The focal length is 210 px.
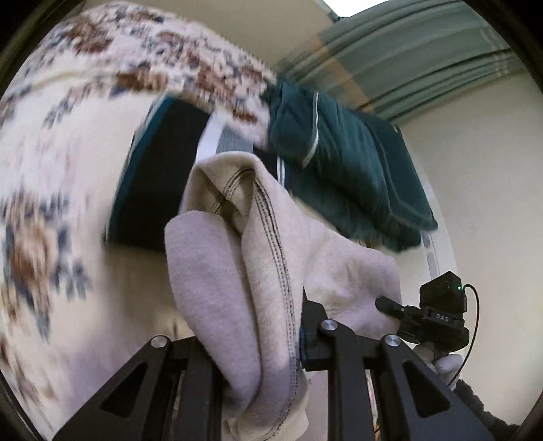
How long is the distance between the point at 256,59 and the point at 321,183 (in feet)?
2.707

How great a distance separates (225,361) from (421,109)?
1.832 metres

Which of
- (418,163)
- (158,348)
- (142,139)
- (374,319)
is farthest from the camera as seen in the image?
(418,163)

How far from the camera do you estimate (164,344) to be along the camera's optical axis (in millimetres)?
65

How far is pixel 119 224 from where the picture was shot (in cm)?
21.8

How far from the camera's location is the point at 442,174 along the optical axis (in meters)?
0.961

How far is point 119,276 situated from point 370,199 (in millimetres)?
726

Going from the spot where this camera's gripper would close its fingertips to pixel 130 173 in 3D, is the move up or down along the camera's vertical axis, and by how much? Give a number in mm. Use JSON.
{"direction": "up", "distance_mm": 104}

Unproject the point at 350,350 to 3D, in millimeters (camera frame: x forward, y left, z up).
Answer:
(63, -29, -45)

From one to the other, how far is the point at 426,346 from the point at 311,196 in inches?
21.75

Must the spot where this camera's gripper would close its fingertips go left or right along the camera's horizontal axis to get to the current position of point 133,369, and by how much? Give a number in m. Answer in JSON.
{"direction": "left", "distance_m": 0.050}

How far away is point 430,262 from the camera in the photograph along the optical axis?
0.893 metres

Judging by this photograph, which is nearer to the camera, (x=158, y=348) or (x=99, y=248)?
(x=158, y=348)

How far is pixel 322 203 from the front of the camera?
684 millimetres

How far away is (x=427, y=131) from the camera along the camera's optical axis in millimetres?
1083

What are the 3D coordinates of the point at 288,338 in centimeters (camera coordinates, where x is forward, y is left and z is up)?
(7.3, -0.6, -4.4)

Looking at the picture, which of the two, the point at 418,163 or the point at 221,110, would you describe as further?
the point at 418,163

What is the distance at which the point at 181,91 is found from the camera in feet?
1.482

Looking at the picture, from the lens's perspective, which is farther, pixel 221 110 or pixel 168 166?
pixel 221 110

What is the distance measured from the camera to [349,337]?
70 millimetres

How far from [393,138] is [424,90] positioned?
70.3 cm

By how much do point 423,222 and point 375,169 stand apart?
1.143 feet

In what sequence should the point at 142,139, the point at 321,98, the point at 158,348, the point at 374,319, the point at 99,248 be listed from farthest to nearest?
the point at 321,98
the point at 99,248
the point at 142,139
the point at 374,319
the point at 158,348

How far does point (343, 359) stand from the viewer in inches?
2.31

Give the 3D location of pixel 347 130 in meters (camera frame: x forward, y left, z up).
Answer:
(0.651, -0.268, 0.352)

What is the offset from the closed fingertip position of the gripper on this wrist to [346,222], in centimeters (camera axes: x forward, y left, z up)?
(60.1, -27.2, 5.4)

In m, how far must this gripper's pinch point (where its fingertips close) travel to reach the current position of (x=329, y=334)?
0.062
